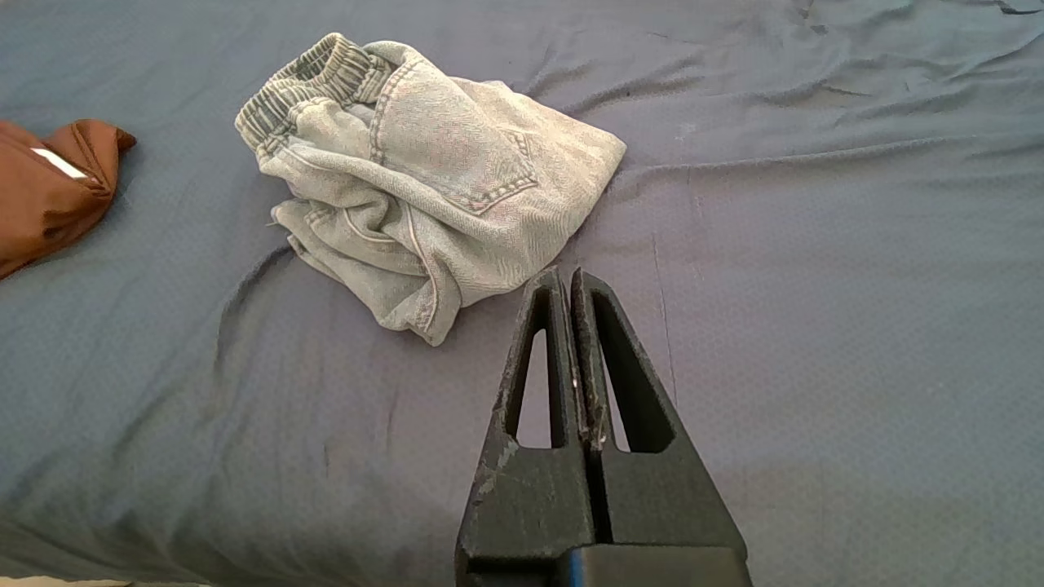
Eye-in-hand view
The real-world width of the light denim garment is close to two hundred two millimetres.
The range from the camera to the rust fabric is four hundred forty-eight millimetres.
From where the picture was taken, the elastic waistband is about four hundred ninety-three millimetres away.
